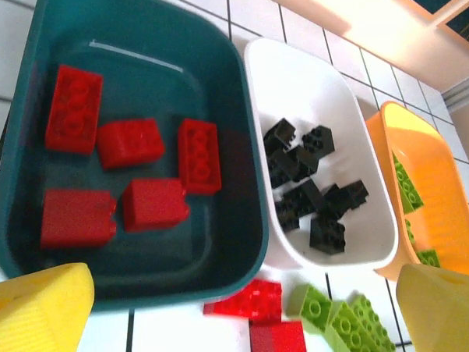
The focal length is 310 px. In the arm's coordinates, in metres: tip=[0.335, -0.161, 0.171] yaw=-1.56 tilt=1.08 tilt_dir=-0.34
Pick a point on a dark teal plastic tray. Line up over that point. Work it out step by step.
Dark teal plastic tray: pixel (140, 80)
Where the gripper would land: (147, 305)
Error right in the image ≈ -0.019 m
Error up in the image ≈ 0.203 m
Image right, in the arm's axes = (cos(yaw), sin(yaw)) = (cos(-1.56), sin(-1.56)) = (0.011, -1.000)
Image up, in the arm's axes = (-sin(yaw), cos(yaw)) = (1.000, 0.011)
Move = error right × image right + error up × image up = -0.019 × (0.011, -1.000) + 0.203 × (1.000, 0.011) = (0.203, 0.021) m
Goal = tip + move = (0.335, -0.161) + (0.203, 0.021) = (0.538, -0.140) m
Distance to move = √(0.203² + 0.021²) = 0.204 m
Already lined up (within 0.02 m)? 0.204 ≥ 0.02, so no
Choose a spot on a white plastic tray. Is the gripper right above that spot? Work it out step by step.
White plastic tray: pixel (303, 80)
Where the gripper would land: (147, 305)
Error right in the image ≈ 0.167 m
Error up in the image ≈ 0.270 m
Image right, in the arm's axes = (cos(yaw), sin(yaw)) = (cos(-1.56), sin(-1.56)) = (0.011, -1.000)
Image up, in the arm's axes = (-sin(yaw), cos(yaw)) = (1.000, 0.011)
Move = error right × image right + error up × image up = 0.167 × (0.011, -1.000) + 0.270 × (1.000, 0.011) = (0.272, -0.164) m
Goal = tip + move = (0.335, -0.161) + (0.272, -0.164) = (0.607, -0.325) m
Distance to move = √(0.272² + (-0.164)²) = 0.318 m
Lined up (within 0.02 m)? 0.318 ≥ 0.02, so no
